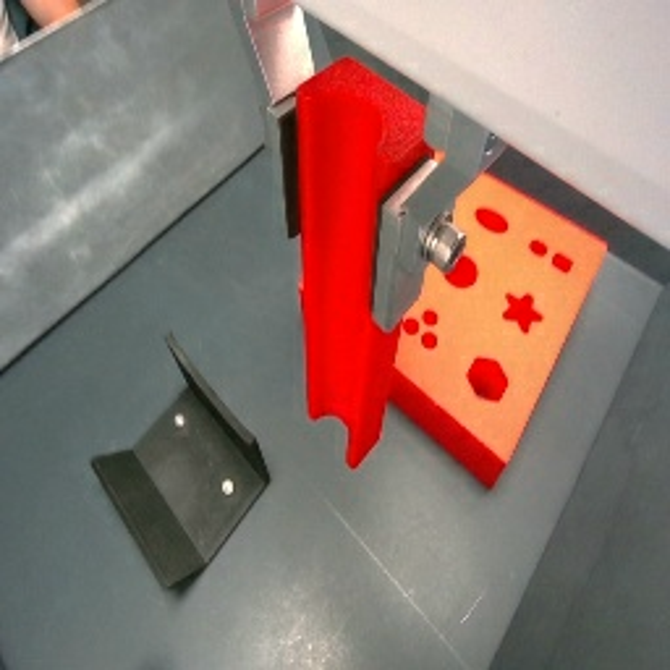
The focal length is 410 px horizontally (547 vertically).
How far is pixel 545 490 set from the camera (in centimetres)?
36.6

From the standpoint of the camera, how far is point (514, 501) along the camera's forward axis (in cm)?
36.3

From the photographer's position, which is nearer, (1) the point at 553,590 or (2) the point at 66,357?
(1) the point at 553,590

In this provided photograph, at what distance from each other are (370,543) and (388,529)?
1.8cm

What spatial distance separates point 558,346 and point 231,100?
0.472 m

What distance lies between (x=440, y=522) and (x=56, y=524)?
0.352m

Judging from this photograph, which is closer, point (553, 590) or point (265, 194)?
point (553, 590)

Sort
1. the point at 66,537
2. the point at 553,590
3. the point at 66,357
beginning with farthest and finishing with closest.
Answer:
1. the point at 66,357
2. the point at 66,537
3. the point at 553,590

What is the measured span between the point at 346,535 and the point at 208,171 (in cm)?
39.8

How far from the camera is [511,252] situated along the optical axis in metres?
0.423

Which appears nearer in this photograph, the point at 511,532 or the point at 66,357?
the point at 511,532

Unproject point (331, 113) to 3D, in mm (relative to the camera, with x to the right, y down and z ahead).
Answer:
(1, -52, 127)

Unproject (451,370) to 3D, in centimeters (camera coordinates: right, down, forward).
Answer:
(11.2, 2.4, 36.7)

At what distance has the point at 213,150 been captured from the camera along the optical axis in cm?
55.6

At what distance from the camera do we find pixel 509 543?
1.145 ft

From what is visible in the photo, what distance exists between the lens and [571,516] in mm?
341

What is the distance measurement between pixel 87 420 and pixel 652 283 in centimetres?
62.8

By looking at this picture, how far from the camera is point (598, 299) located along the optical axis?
452 mm

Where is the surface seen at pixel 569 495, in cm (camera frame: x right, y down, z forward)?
(21.7, 10.9, 36.3)

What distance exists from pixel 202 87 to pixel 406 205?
0.530 meters

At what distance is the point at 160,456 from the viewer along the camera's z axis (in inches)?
15.42

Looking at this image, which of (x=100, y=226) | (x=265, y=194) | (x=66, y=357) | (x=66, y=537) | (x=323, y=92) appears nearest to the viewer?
(x=323, y=92)

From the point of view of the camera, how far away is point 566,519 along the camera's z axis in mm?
343
